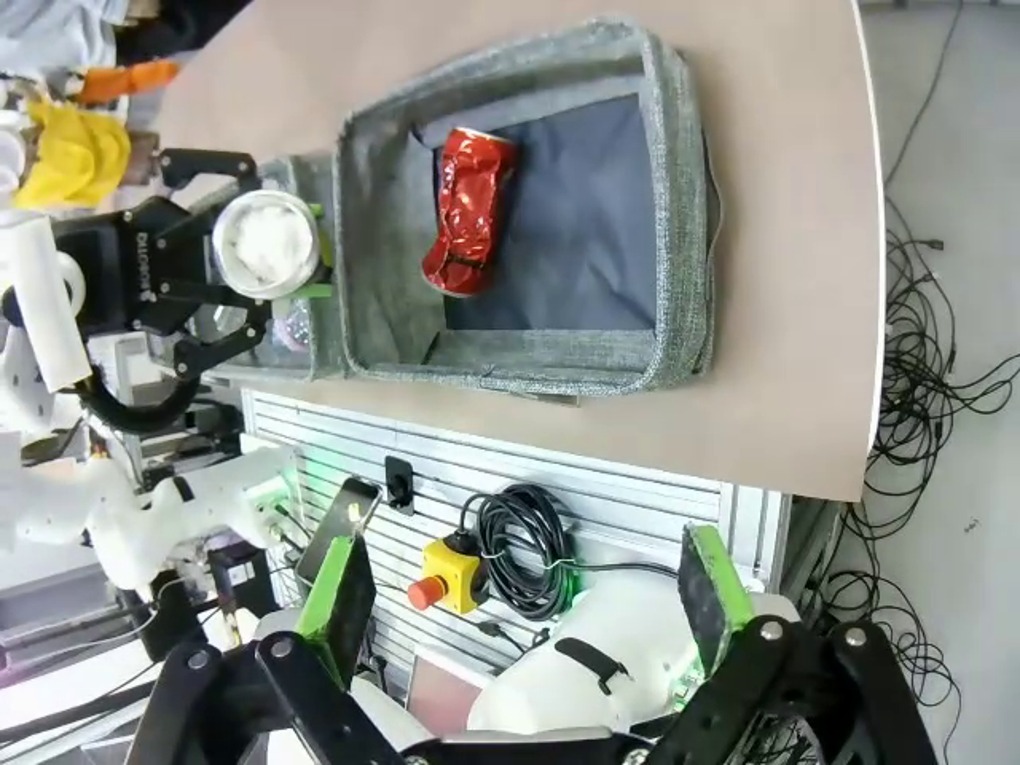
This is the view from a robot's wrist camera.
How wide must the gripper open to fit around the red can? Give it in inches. 1.9 inches
